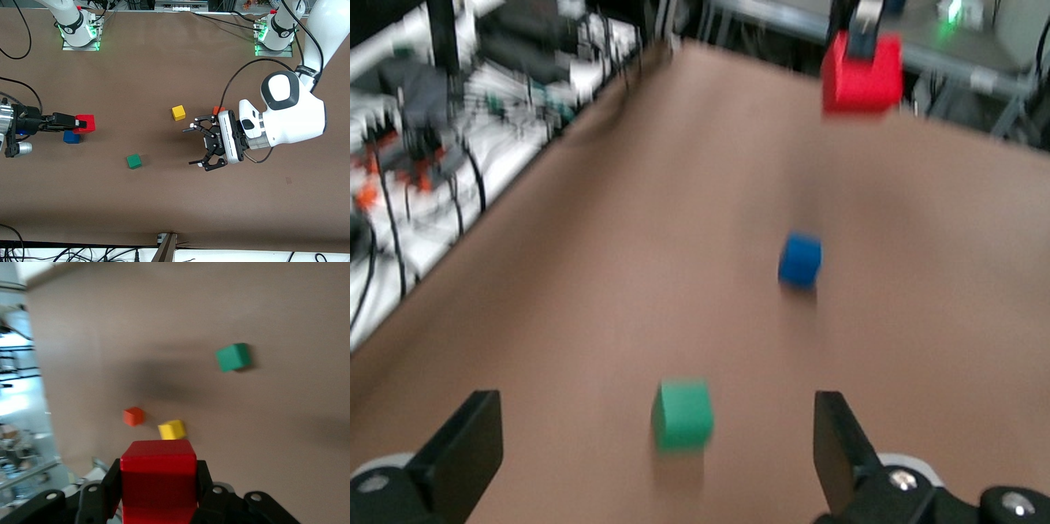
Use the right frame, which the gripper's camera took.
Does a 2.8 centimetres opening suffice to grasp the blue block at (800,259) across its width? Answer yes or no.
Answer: No.
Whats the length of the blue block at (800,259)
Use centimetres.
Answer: Approximately 7.6 centimetres.
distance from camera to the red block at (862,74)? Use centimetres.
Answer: Approximately 34.5 centimetres.
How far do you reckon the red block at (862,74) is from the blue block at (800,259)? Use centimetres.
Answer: Approximately 43.3 centimetres.
